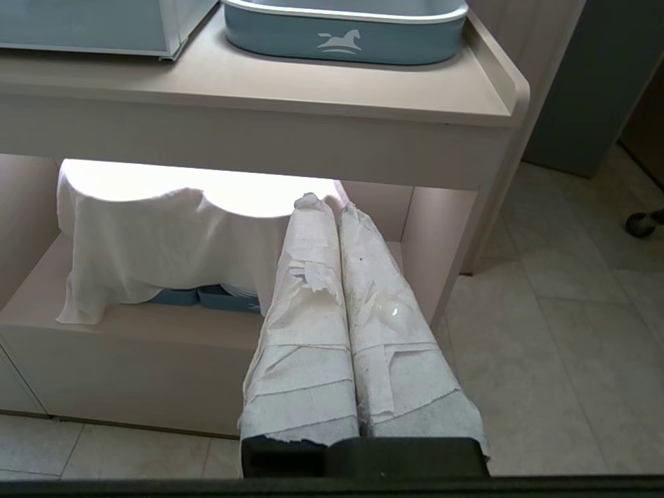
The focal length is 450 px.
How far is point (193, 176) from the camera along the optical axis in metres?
0.773

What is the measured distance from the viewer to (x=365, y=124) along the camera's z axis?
20.49 inches

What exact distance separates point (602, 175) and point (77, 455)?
7.355ft

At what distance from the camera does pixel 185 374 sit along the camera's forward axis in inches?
35.94

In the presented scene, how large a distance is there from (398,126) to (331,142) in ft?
0.258

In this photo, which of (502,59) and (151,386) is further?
(151,386)

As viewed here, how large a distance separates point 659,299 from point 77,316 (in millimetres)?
1779

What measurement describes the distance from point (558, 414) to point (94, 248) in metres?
1.240

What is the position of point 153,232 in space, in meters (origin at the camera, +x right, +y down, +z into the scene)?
(-0.319, -0.029, 0.779)

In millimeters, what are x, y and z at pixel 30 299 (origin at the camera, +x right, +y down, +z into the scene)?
(-620, 103, 873)

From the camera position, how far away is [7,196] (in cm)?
83.9

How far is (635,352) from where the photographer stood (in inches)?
56.85

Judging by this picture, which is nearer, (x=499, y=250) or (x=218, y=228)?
(x=218, y=228)

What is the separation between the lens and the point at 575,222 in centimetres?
183.4

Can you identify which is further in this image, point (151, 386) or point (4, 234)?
point (151, 386)

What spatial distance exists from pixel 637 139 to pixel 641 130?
4.3 cm

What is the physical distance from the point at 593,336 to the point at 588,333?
0.053ft

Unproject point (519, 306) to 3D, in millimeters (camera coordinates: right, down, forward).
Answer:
(605, 188, 1513)

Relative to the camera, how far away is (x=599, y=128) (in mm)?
1996

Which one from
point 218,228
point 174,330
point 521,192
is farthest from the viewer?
point 521,192

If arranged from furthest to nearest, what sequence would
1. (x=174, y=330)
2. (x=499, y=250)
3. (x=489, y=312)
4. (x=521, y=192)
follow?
(x=521, y=192)
(x=499, y=250)
(x=489, y=312)
(x=174, y=330)

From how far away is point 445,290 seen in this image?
2.311 feet

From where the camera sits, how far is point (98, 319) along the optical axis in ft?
2.774
